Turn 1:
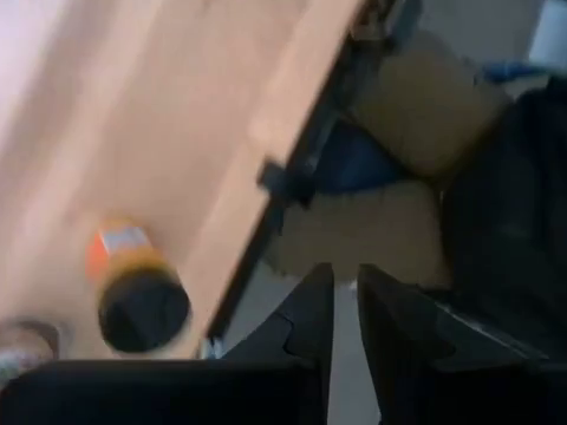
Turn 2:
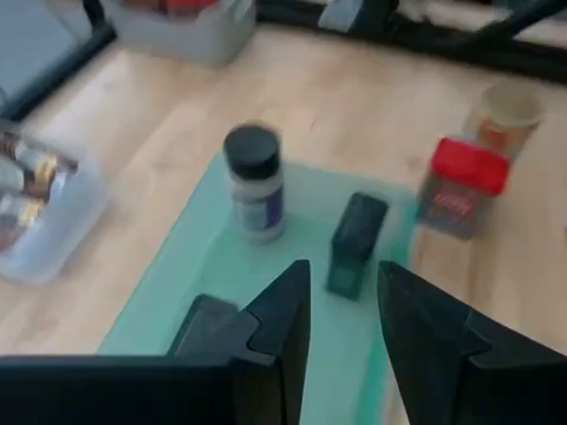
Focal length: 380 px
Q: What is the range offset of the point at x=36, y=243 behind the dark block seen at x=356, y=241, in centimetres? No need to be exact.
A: 5 centimeters
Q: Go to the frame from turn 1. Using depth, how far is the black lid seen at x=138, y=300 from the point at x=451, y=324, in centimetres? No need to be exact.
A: 16 centimeters
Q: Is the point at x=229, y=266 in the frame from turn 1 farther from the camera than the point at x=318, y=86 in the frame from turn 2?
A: No
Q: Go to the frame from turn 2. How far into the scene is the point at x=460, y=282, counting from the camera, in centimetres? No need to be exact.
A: 34 centimeters
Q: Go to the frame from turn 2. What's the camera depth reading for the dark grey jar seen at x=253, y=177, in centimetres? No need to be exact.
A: 30 centimeters
